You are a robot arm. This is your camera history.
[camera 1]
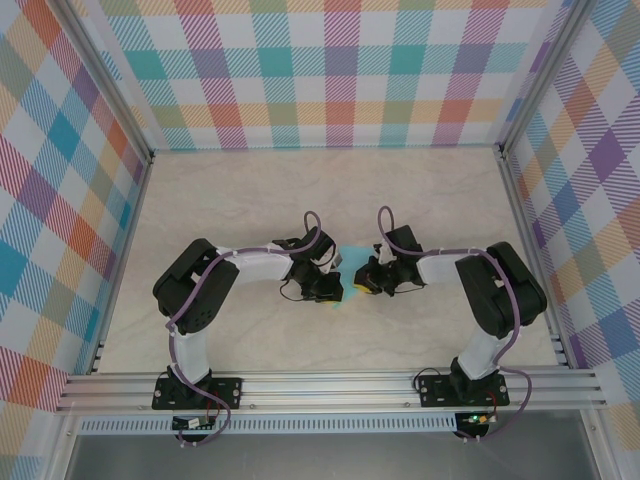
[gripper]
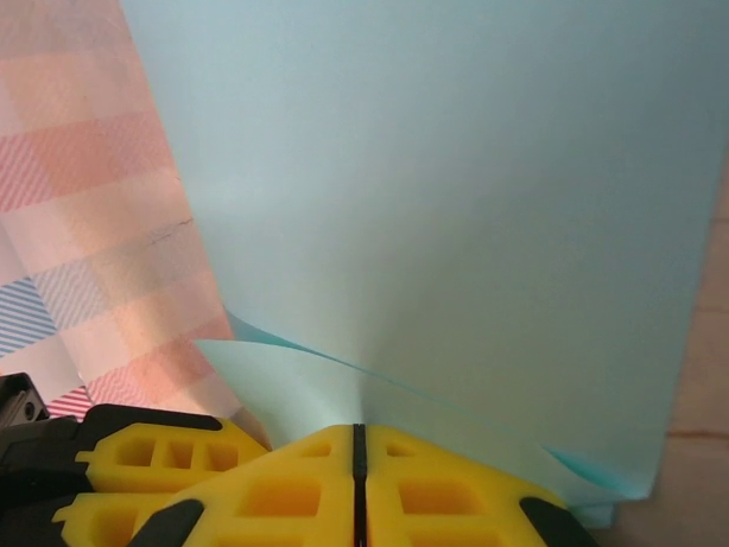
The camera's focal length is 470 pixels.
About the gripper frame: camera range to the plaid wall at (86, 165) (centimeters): 17
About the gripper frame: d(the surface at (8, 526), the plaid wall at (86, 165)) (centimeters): 12
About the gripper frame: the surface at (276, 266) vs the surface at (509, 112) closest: surface at (509, 112)
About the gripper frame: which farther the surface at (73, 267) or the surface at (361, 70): surface at (73, 267)
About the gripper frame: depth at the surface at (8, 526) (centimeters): 11
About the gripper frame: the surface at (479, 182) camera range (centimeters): 5
